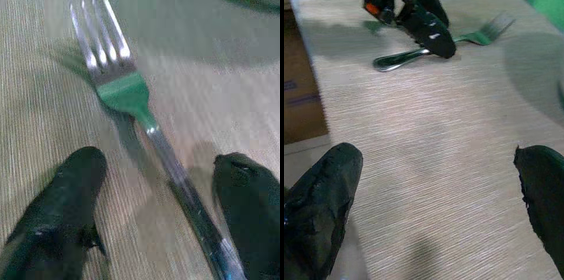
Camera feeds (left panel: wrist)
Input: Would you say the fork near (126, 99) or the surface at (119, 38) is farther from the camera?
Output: the surface at (119, 38)
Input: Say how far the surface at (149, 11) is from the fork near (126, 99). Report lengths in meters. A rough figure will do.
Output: approximately 0.08m
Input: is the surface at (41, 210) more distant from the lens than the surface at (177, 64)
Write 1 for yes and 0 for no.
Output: 0
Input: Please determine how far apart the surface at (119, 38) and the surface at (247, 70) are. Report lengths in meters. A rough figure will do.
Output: approximately 0.08m
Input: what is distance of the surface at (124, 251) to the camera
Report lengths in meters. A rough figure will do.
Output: approximately 0.09m
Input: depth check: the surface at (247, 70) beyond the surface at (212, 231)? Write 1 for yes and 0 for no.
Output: 1
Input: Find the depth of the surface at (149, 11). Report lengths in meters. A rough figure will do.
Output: approximately 0.16m
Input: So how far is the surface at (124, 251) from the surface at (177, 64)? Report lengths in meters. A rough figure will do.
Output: approximately 0.11m
